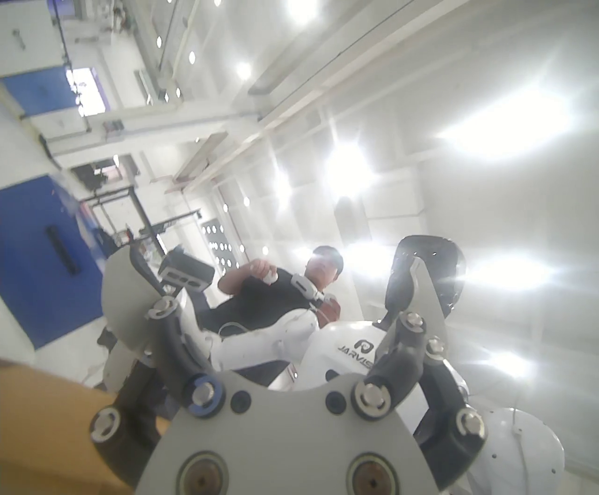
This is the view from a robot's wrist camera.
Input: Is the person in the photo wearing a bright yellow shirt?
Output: No, the shirt is dark.
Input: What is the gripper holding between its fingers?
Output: The gripper doesn't appear to be holding anything.
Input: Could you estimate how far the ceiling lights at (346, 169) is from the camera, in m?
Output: 5.63 meters.
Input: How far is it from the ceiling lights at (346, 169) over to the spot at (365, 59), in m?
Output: 2.23 meters.
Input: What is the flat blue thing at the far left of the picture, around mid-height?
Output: A blue panel with a dark handle
